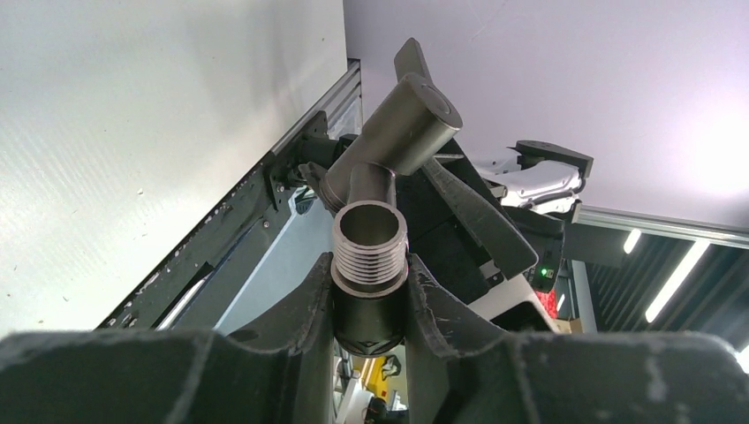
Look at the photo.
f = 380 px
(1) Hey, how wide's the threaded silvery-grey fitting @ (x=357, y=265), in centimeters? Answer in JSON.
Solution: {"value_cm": 2.1}
